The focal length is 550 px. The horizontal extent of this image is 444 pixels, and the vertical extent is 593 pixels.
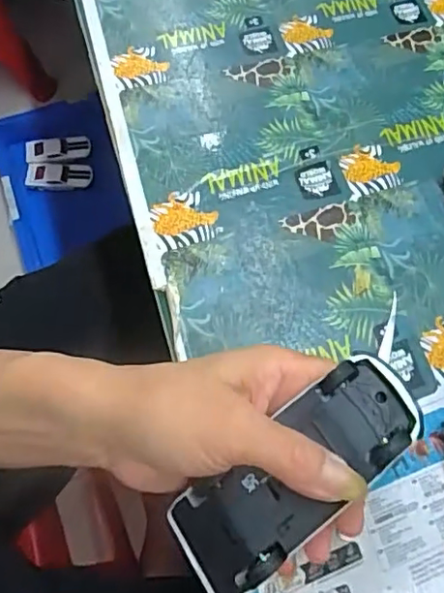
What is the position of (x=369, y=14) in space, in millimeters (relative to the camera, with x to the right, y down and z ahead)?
(133, -256, 443)

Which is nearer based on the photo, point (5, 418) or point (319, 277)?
point (5, 418)

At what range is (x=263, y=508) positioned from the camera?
0.940 ft

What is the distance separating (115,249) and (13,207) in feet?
2.054

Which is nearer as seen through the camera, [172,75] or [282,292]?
[282,292]

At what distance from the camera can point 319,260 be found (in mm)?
378

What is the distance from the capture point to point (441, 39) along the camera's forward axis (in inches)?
17.07

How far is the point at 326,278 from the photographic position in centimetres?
37.4

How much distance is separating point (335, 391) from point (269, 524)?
0.216 ft

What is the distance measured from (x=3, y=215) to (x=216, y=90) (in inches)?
35.60

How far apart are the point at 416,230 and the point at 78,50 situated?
1089 millimetres

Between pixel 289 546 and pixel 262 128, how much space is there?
0.272 metres

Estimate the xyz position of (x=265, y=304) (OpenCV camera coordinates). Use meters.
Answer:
(0.030, 0.001, 0.368)

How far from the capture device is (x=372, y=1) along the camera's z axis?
1.468 feet

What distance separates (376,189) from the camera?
15.49 inches

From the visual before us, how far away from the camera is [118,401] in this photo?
28.3 centimetres

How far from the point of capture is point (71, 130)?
47.80 inches

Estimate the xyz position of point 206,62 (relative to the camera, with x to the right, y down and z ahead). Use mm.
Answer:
(-13, -196, 429)

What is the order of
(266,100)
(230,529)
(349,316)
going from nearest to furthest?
(230,529), (349,316), (266,100)

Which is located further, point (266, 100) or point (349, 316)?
point (266, 100)

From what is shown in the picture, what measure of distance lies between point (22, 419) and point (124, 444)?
0.059m

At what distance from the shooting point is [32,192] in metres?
1.216

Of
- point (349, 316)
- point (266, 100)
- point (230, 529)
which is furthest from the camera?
point (266, 100)
